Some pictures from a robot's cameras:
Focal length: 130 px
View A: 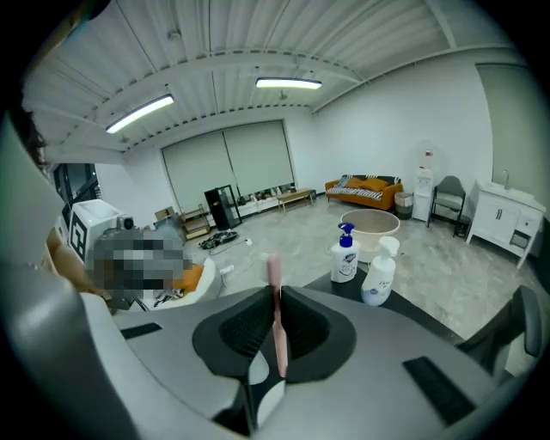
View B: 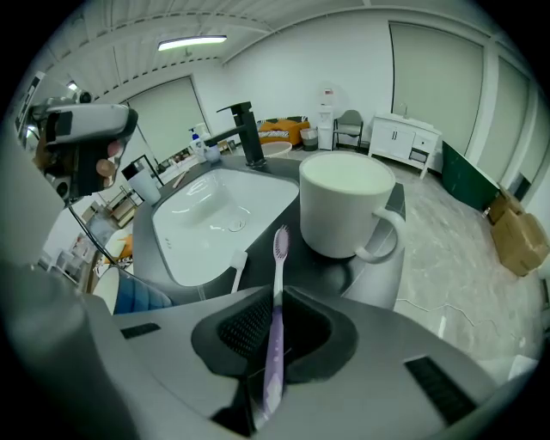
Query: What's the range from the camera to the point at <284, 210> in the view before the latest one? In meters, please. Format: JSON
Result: {"answer_m": 3.49}
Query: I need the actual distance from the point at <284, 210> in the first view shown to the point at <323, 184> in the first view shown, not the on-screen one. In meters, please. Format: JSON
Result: {"answer_m": 1.85}
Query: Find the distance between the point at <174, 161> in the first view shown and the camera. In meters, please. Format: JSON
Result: {"answer_m": 2.82}
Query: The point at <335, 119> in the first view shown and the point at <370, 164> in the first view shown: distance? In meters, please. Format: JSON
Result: {"answer_m": 1.61}
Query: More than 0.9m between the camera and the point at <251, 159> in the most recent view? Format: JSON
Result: {"answer": false}
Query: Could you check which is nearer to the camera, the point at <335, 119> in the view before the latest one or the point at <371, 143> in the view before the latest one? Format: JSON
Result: {"answer": "point at <371, 143> in the view before the latest one"}
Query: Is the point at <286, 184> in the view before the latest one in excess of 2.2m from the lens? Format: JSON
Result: {"answer": true}
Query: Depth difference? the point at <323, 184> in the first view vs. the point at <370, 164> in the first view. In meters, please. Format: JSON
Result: {"answer_m": 1.71}
